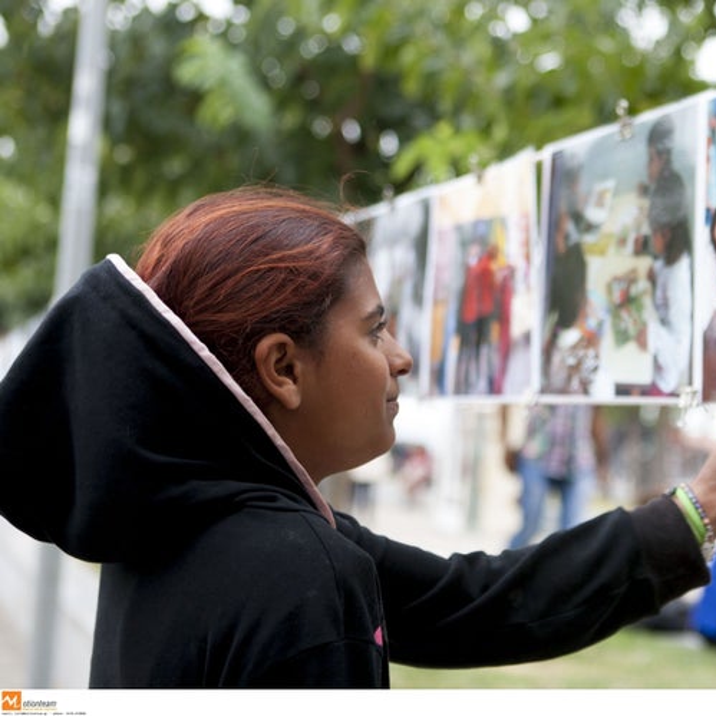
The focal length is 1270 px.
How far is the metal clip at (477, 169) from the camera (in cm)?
355.1
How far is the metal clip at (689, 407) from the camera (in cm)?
252.1
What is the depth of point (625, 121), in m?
2.836
